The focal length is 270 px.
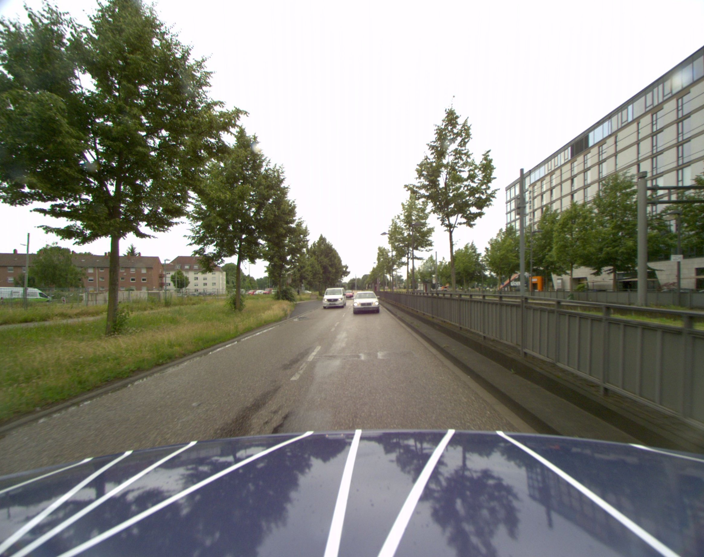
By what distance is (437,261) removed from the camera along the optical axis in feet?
176

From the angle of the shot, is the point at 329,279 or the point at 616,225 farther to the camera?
the point at 329,279

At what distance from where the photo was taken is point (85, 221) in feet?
33.9

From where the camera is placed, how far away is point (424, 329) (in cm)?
998

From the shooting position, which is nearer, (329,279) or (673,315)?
(673,315)

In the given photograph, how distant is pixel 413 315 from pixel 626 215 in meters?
28.5

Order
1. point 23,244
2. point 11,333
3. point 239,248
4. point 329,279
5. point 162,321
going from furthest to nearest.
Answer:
point 329,279, point 23,244, point 239,248, point 162,321, point 11,333

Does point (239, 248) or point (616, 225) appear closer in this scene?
point (239, 248)

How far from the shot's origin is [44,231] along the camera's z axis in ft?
33.4

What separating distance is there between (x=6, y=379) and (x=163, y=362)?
2251 mm

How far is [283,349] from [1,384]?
5.14 metres

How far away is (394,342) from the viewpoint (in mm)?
8448

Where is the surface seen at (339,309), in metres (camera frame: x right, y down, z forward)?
(-1.09, 2.75, 23.85)

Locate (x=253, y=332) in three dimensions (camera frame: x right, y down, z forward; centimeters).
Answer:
(-409, 226, 1148)

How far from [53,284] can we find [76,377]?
85.8 metres

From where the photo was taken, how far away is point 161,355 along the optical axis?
6.84 meters

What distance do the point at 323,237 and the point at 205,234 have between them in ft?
134

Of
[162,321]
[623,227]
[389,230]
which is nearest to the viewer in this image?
[162,321]

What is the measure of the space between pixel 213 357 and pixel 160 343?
1.74 m

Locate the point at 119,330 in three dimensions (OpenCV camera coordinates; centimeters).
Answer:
(-840, 192, 1010)

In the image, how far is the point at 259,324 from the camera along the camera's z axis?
514 inches

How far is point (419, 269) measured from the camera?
67.7 metres

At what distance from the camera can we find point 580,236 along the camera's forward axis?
17.2 meters
